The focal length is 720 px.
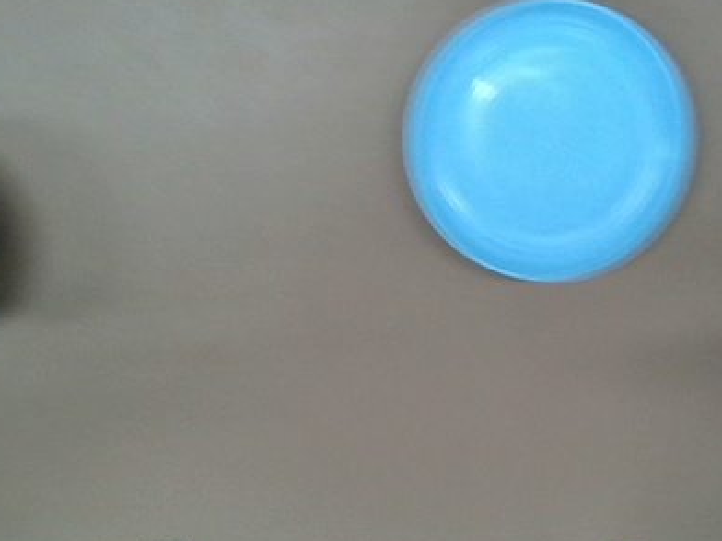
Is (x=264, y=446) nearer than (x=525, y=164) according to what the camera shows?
No

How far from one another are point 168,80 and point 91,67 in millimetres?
66

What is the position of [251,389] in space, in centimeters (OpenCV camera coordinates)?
(-9.4, 10.5, 63.9)

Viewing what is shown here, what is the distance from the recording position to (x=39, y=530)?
73.4cm

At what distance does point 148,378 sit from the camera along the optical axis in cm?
66.2

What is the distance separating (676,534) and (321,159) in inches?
17.10

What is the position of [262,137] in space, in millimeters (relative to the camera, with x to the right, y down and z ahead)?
(-76, -105, 584)

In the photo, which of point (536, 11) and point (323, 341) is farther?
point (323, 341)

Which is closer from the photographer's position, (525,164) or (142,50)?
(525,164)

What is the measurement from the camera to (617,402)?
55.9cm

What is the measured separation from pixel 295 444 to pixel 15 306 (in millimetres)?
280

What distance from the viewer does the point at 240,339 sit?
0.63 m

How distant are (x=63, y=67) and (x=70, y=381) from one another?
27.6 cm

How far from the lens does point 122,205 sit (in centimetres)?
62.9

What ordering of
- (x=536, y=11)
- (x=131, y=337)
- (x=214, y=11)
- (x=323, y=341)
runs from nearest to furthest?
(x=536, y=11)
(x=214, y=11)
(x=323, y=341)
(x=131, y=337)

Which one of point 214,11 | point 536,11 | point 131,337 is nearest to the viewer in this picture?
point 536,11

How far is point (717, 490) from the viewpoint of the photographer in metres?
0.56

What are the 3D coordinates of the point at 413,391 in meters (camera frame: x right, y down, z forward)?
(0.045, 0.103, 0.602)

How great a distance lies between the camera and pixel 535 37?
0.51 metres

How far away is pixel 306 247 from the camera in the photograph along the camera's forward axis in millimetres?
596

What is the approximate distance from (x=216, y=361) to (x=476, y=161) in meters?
0.29

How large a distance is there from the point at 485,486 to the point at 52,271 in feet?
1.39

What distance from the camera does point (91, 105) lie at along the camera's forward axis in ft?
2.02
